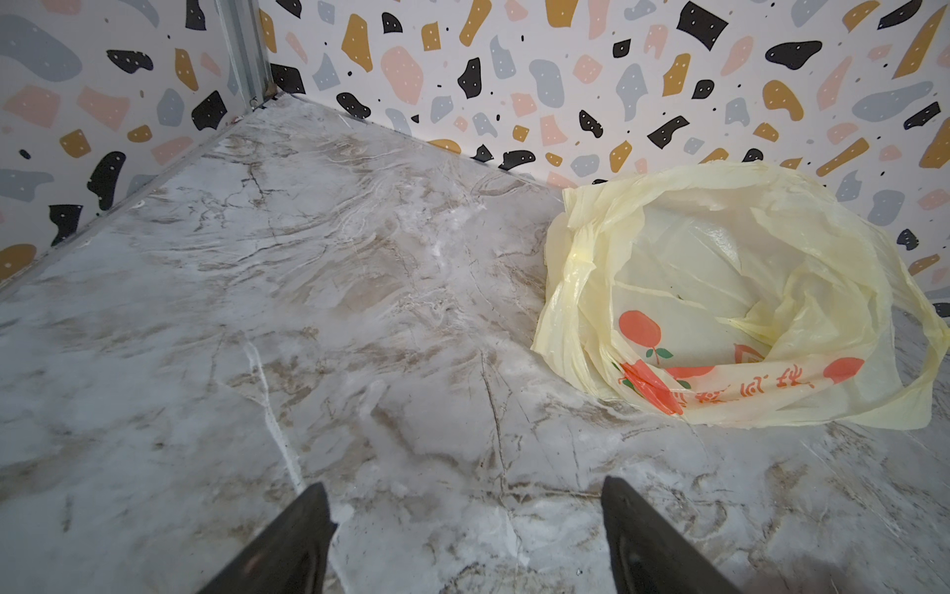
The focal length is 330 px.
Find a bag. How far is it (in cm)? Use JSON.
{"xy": [724, 285], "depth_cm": 43.5}
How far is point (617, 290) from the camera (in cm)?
37.4
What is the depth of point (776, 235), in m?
0.360
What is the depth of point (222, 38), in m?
0.399
